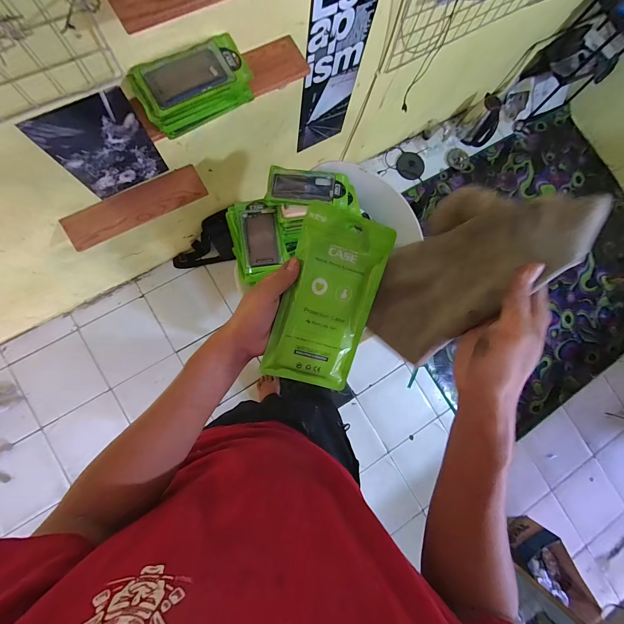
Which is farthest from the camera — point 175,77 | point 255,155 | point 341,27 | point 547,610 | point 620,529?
point 620,529

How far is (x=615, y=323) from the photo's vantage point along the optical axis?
5.245 ft

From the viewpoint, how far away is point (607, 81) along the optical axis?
153.4cm

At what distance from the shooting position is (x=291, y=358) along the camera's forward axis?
367 millimetres

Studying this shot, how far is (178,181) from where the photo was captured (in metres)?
0.887

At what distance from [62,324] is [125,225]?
729mm

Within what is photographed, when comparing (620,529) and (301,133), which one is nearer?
(301,133)

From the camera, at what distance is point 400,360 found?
1.364 meters

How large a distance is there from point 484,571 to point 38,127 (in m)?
0.972

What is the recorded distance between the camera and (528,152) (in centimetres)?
165.8

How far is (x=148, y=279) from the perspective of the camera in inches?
53.80

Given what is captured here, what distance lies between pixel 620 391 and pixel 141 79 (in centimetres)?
232.5

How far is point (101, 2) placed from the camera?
0.466 m

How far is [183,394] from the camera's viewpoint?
13.24 inches

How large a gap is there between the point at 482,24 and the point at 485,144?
0.643 metres

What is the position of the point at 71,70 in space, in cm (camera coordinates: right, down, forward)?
(-42.2, -42.5, 53.4)

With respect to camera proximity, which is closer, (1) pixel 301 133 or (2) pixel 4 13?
(2) pixel 4 13

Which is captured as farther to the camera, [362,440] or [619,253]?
[619,253]

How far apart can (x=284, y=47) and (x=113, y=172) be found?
524mm

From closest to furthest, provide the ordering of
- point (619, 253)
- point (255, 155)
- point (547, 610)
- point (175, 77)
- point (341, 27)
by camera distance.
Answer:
point (175, 77) < point (341, 27) < point (255, 155) < point (547, 610) < point (619, 253)

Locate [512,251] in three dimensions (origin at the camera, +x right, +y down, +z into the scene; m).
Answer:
(0.169, -0.051, 0.256)

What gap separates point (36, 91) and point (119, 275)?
821mm

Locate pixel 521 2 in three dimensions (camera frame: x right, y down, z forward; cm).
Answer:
(71.5, -105.5, 103.5)
